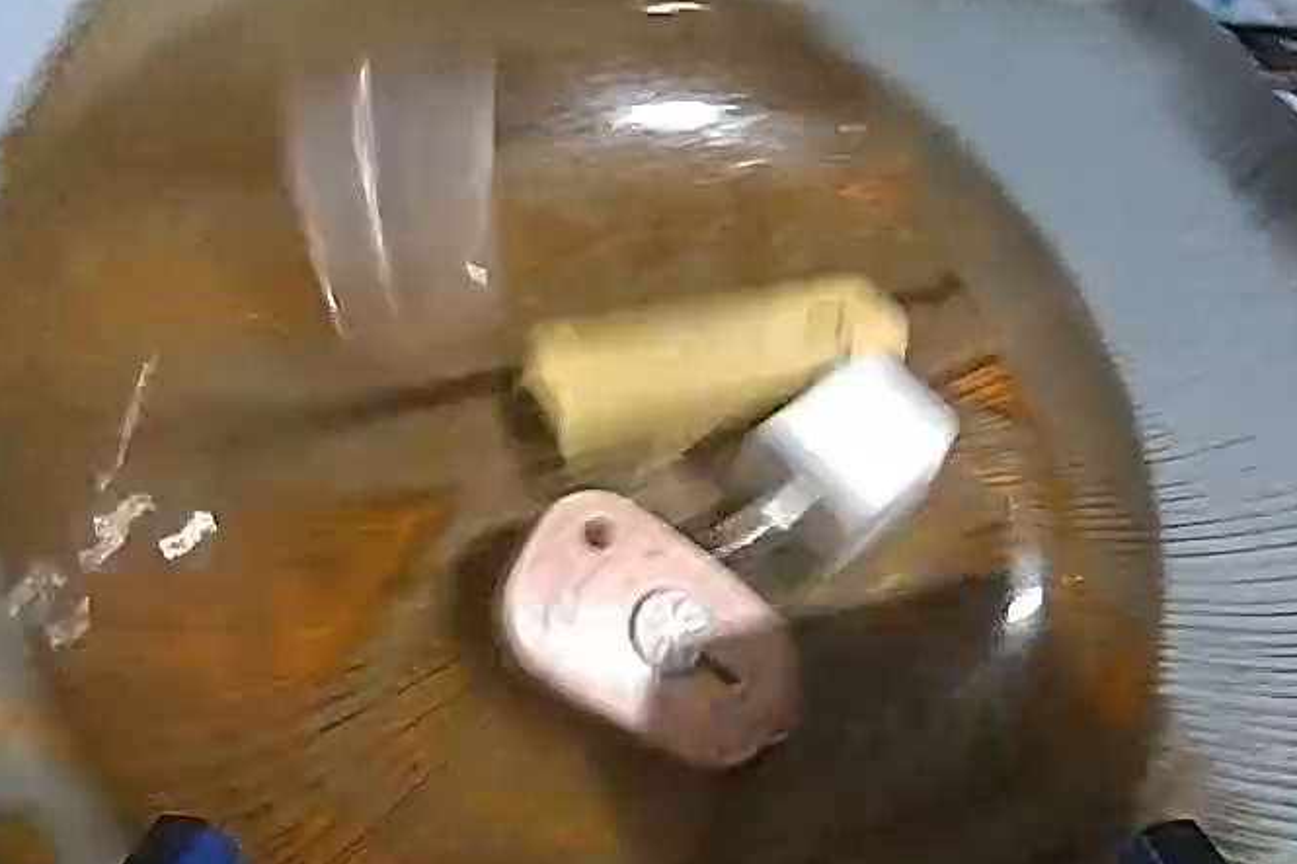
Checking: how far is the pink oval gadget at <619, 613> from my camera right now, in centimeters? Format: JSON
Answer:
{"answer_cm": 20.7}
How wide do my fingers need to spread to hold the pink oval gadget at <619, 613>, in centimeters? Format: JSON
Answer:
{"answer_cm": 3.5}
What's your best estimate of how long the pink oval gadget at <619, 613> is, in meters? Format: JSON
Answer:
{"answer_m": 0.058}
